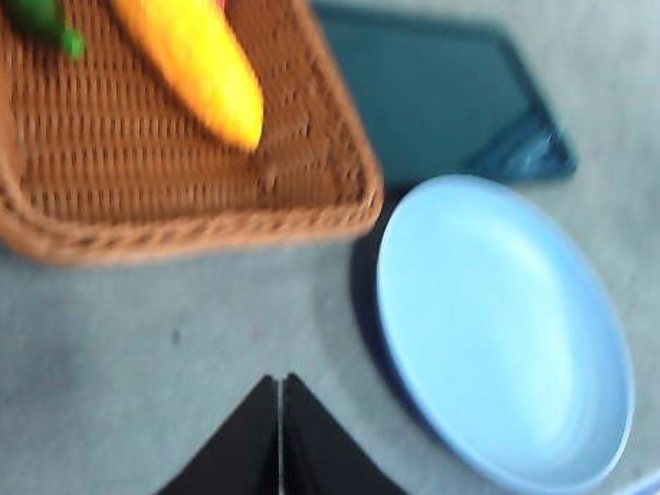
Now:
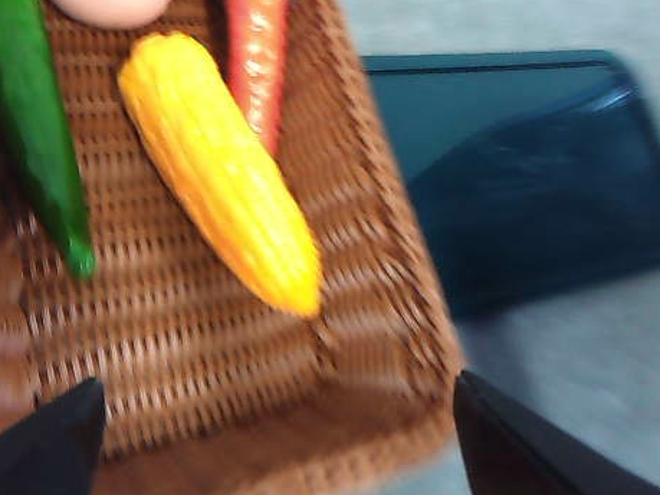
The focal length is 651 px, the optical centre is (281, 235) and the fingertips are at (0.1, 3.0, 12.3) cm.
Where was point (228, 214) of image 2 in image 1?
[188, 52]
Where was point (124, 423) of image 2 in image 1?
[101, 205]
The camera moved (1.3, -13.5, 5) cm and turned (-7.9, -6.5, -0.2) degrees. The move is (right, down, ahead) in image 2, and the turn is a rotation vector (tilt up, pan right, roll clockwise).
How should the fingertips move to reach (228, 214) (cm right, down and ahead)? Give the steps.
In image 1: (188, 52)
Lens distortion: small
Without the rotation = (188, 52) rotated by (7.9, 6.5, 0.2) degrees = (261, -47)
Disparity in y = -47 − 214 = -261 px
Pixels from centre = -47 − 235 = -282 px
Depth = (focal length × move down − pixels from centre × move ahead) ÷ disparity = (651 × (-13.5) − (-282) × 5) ÷ (-261) = (-8788.5 − (-1410)) ÷ (-261) = -7378.5 ÷ (-261) = 28.3 cm
Right of the camera = (x − centre x) × depth ÷ focal length = (228 − 281) × 28.3 ÷ 651 = -2.3 cm
Down from the camera = (y − centre y) × depth ÷ focal length = (214 − 235) × 28.3 ÷ 651 = -0.9 cm
Offset = (right, down, depth) − fingertips = (-2.3, -0.9, 28.3) − (0.1, 3.0, 12.3) = (-2.4, -3.9, 16.0) cm
Between the fingers? no
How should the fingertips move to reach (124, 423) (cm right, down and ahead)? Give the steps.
In image 1: (101, 205)
Lens distortion: small
Without the rotation = (101, 205) rotated by (7.9, 6.5, 0.2) degrees = (177, 115)
Disparity in y = 115 − 423 = -308 px
Pixels from centre = 115 − 235 = -120 px
Depth = (focal length × move down − pixels from centre × move ahead) ÷ disparity = (651 × (-13.5) − (-120) × 5) ÷ (-308) = (-8788.5 − (-600)) ÷ (-308) = -8188.5 ÷ (-308) = 26.6 cm
Right of the camera = (x − centre x) × depth ÷ focal length = (124 − 281) × 26.6 ÷ 651 = -6.4 cm
Down from the camera = (y − centre y) × depth ÷ focal length = (423 − 235) × 26.6 ÷ 651 = 7.7 cm
Offset = (right, down, depth) − fingertips = (-6.4, 7.7, 26.6) − (0.1, 3.0, 12.3) = (-6.5, 4.7, 14.3) cm
Between the fingers? no
